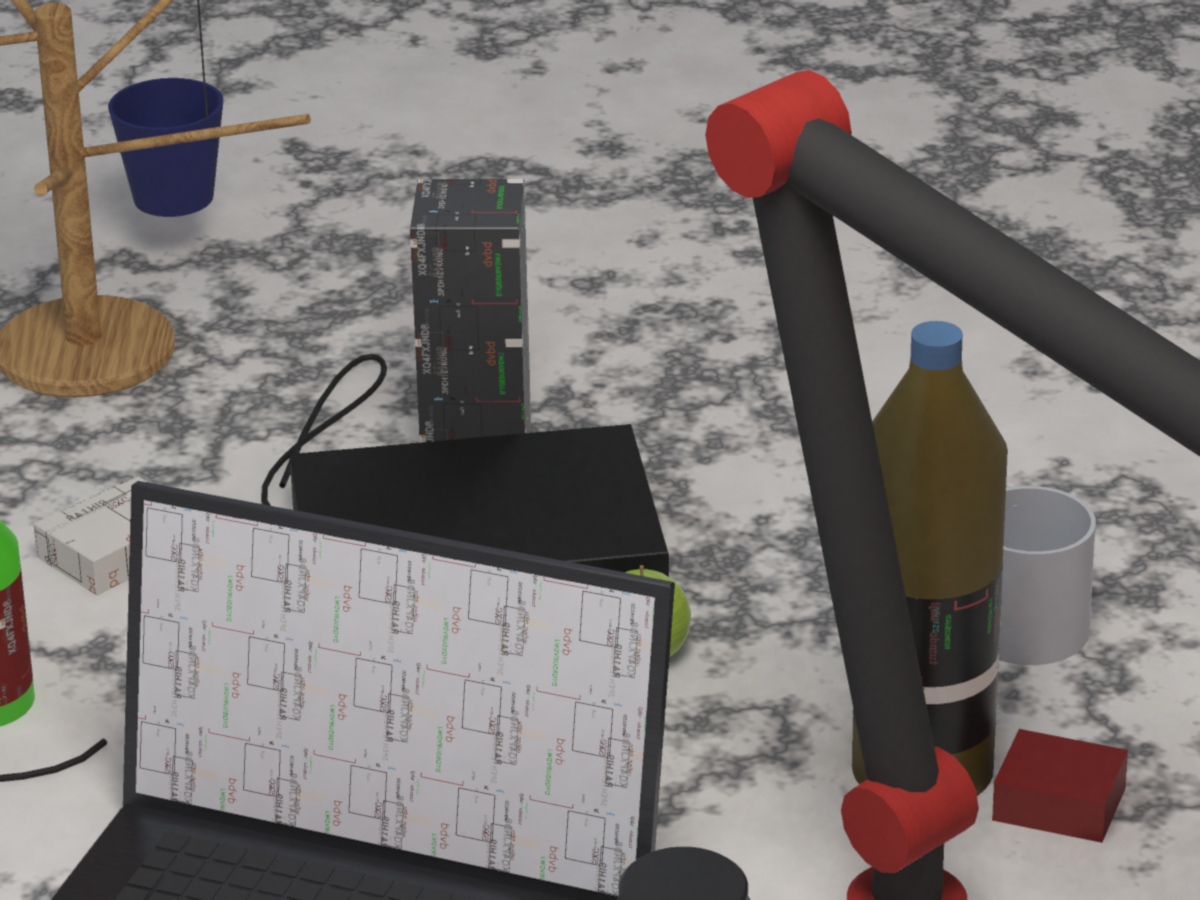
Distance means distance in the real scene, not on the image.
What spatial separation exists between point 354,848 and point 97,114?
1.04m

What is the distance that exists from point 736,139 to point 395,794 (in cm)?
48.3

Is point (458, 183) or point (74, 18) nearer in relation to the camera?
point (458, 183)

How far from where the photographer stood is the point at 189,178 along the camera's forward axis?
3006 mm

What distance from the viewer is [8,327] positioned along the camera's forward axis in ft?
9.70

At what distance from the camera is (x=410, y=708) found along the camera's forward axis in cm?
237.3

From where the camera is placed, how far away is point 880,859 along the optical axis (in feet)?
7.53

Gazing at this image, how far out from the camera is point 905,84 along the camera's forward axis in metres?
3.31

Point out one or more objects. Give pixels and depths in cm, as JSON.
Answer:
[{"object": "box", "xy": [470, 308], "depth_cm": 272.4}, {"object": "cup", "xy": [174, 166], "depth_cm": 299.4}]

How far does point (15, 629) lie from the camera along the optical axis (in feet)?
8.30

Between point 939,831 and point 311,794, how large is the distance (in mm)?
387

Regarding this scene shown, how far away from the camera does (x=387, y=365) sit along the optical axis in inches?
115.36

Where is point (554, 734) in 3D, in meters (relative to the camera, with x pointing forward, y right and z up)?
(2.345, -0.026, -0.166)

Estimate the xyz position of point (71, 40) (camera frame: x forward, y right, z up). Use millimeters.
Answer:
(2813, -369, 286)

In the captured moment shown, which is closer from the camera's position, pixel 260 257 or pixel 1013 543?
pixel 1013 543

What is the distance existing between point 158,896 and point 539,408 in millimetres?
615

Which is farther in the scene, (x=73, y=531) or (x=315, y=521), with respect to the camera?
(x=73, y=531)

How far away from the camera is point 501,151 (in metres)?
3.21
